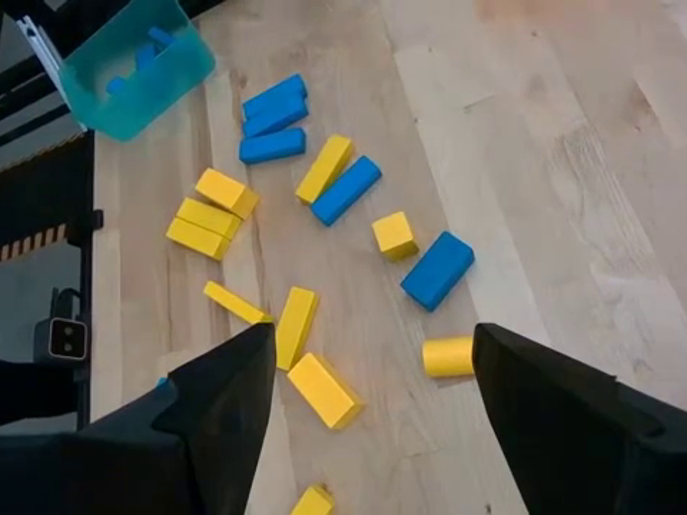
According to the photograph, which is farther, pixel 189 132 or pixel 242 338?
pixel 189 132

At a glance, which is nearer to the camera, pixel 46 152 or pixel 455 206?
pixel 455 206

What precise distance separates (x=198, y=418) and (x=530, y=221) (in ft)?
1.26

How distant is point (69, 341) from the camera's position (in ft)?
1.61

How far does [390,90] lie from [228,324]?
29.4 cm

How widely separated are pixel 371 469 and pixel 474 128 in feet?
1.05

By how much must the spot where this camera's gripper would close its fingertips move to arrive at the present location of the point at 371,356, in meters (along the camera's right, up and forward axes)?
(0.015, -0.068, 0.296)

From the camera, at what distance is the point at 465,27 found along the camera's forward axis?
481 mm

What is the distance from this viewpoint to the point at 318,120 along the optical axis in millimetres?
509

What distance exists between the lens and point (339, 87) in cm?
51.2

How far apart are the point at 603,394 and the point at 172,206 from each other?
537 millimetres

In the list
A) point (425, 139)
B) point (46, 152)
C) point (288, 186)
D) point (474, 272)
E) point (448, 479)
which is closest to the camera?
point (448, 479)

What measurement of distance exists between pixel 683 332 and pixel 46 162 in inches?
91.61

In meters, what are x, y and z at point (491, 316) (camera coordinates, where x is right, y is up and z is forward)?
(0.122, -0.049, 0.382)

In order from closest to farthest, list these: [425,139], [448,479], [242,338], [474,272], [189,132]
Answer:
[242,338], [448,479], [474,272], [425,139], [189,132]

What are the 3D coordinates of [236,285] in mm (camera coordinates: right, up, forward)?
(-110, -29, 477)

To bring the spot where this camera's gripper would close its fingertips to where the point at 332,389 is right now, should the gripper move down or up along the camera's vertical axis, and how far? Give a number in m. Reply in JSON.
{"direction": "down", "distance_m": 0.090}

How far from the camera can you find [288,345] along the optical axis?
16.53 inches

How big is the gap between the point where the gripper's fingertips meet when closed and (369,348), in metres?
0.31

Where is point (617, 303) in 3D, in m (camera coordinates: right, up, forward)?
(0.209, -0.035, 0.353)

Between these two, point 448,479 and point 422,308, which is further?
point 422,308

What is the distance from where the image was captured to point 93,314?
533 mm

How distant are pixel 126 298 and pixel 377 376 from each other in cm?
30.8

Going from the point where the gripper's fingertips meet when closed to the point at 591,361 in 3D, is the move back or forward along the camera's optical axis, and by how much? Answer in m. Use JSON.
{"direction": "forward", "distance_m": 0.238}

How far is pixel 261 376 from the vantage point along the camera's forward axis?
88 millimetres

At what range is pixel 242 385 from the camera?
0.08 metres

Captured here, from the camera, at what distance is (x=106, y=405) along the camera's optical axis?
485mm
